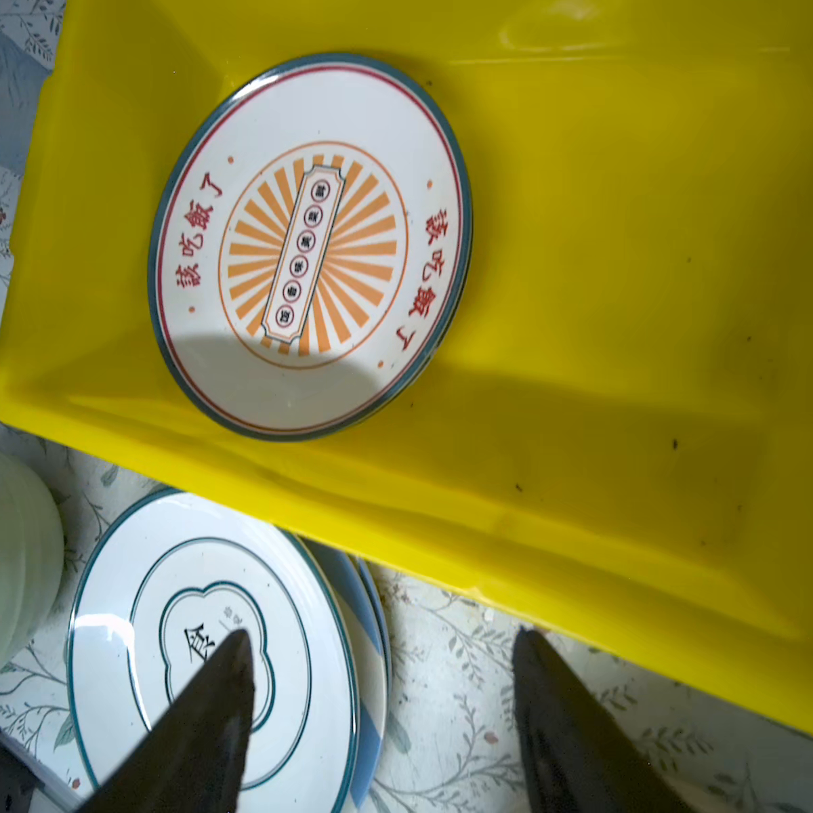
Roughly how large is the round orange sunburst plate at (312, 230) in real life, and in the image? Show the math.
Actual size ≈ 19.4 cm
Edge pixels: (310, 57), (310, 437)
Size in the image = 437 − 57 = 380 px
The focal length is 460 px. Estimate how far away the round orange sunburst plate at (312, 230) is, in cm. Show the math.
Depth = focal length × actual size ÷ size in the image = 460 × 19.4 ÷ 380 = 23.5 cm
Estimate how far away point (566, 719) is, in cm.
7.0
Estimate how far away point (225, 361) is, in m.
0.27
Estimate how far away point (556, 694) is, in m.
0.07
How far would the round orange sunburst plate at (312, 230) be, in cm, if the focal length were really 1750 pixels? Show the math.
Depth = focal length × actual size ÷ size in the image = 1750 × 19.4 ÷ 380 = 89.3 cm
